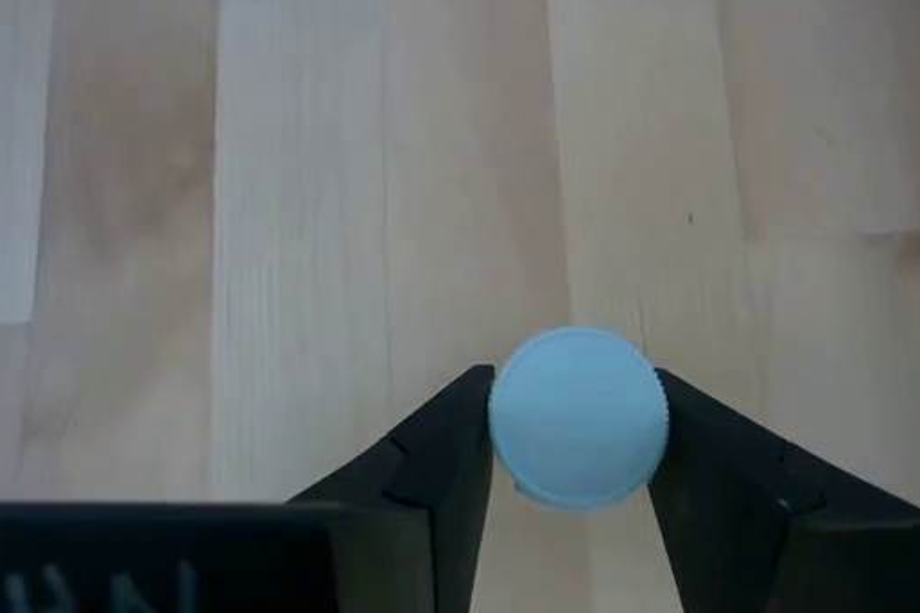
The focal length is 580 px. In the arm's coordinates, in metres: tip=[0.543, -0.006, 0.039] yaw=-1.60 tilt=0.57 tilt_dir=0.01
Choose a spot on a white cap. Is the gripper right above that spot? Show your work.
White cap: pixel (578, 414)
Going straight down, the gripper lands at: (570, 397)
Error right in the picture: about 0.000 m
Error up in the picture: about -0.004 m
Picture right, in the arm's axes = (cos(yaw), sin(yaw)) = (cos(-1.60), sin(-1.60)) = (-0.029, -1.000)
Picture up, in the arm's axes = (-sin(yaw), cos(yaw)) = (1.000, -0.029)
Move = error right * picture right + error up * picture up = 0.000 * (-0.029, -1.000) + (-0.004) * (1.000, -0.029) = (-0.004, 0.000) m
New position = tip + move = (0.543, -0.006) + (-0.004, 0.000) = (0.539, -0.006) m
Distance to move = sqrt((-0.004)^2 + 0.000^2) = 0.004 m
Lined up (within 0.02 m)? 0.004 < 0.02, so yes
